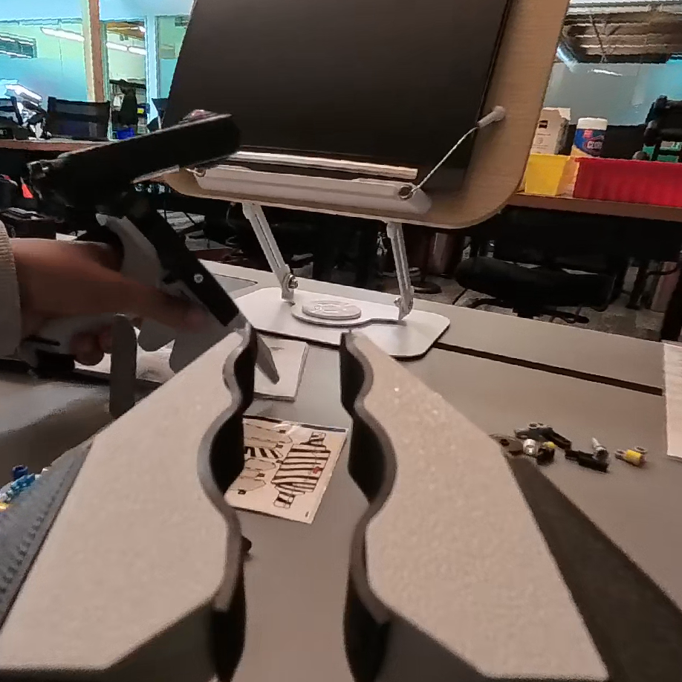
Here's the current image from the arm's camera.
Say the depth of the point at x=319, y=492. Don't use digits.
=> thirty-one centimetres
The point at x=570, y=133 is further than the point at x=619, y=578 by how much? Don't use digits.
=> one hundred ninety-six centimetres
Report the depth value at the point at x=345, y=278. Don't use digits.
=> two hundred eighty-five centimetres
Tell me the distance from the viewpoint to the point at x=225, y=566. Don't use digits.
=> seven centimetres
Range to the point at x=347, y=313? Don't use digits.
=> sixty-one centimetres
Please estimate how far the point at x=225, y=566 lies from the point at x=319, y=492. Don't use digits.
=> twenty-five centimetres
